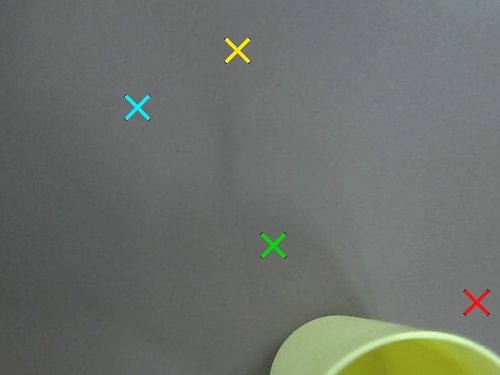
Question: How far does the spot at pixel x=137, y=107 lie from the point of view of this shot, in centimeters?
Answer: 21

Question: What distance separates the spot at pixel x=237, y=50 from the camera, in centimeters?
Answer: 22

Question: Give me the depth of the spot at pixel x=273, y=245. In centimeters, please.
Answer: 21

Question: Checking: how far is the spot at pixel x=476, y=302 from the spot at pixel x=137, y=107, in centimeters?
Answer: 17

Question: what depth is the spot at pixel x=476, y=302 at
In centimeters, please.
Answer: 22

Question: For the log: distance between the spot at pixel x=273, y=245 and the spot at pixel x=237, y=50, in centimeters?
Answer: 9

